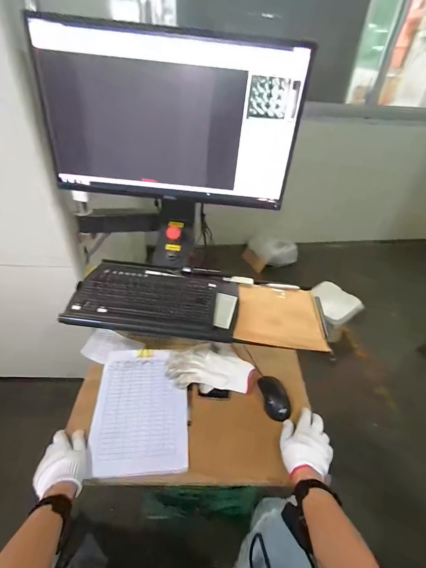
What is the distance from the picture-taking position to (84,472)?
572 mm

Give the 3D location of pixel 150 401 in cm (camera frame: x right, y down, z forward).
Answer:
(-15.2, 28.4, 70.4)

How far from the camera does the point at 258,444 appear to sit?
2.009ft

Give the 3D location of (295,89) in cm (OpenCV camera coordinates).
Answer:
(16.4, -38.8, 58.1)

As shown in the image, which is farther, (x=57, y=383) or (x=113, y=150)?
(x=57, y=383)

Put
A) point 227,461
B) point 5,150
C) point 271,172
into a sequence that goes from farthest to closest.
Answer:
point 5,150 > point 271,172 > point 227,461

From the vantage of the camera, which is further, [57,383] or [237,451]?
[57,383]

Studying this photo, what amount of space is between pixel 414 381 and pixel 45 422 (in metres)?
1.881

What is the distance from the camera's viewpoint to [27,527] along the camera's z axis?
0.426 m

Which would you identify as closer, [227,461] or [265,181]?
[227,461]

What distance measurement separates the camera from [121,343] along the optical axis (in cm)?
82.6

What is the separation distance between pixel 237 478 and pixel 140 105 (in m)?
0.804

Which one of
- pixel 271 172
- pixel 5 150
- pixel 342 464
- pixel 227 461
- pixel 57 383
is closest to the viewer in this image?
pixel 227 461

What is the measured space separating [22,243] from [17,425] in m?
0.772

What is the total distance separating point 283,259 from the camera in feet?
6.719

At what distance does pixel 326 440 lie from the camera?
24.76 inches

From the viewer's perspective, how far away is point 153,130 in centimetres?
65.9

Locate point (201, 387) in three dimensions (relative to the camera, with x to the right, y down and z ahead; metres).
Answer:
(-0.028, 0.253, 0.713)

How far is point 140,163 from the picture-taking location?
2.272ft

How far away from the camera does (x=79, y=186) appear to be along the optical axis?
2.386ft

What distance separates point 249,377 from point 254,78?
2.161ft

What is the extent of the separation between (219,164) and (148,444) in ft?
2.119

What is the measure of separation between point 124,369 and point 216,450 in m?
0.304
